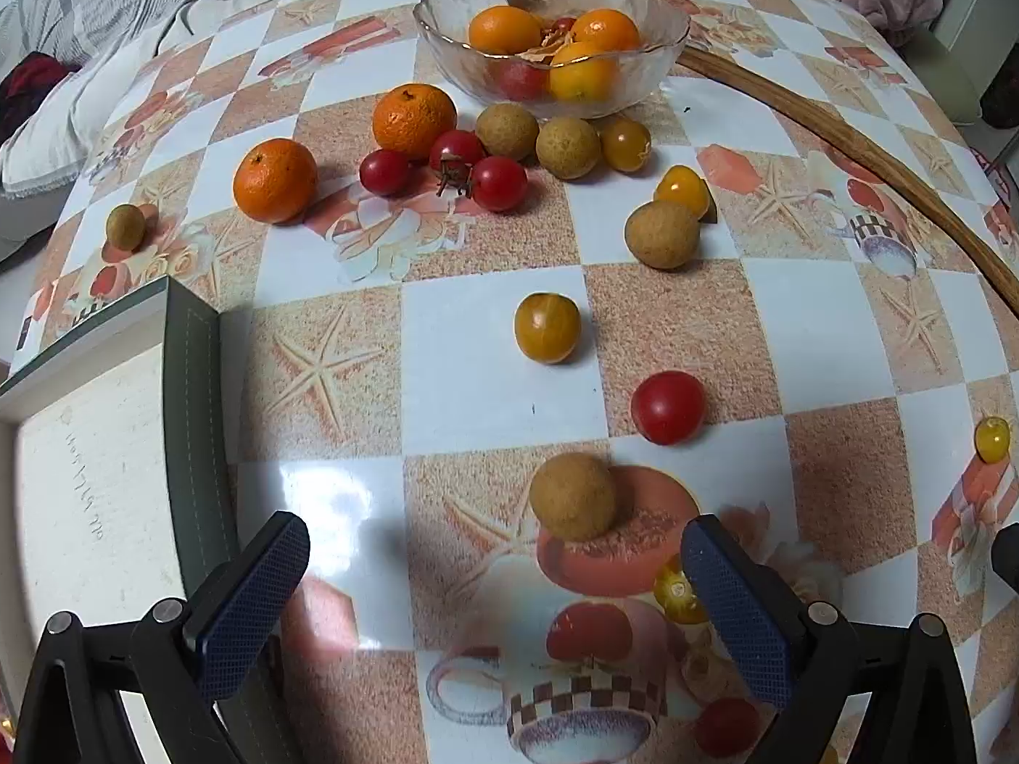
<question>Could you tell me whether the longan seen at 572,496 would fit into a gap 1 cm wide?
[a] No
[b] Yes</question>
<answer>a</answer>
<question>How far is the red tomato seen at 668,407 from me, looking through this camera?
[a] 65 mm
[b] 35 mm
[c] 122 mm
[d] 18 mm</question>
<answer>c</answer>
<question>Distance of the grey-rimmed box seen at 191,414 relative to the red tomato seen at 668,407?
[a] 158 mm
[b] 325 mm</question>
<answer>a</answer>
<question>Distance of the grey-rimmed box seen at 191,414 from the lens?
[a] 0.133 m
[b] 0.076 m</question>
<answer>a</answer>
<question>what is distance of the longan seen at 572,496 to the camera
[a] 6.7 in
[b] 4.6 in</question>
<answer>b</answer>
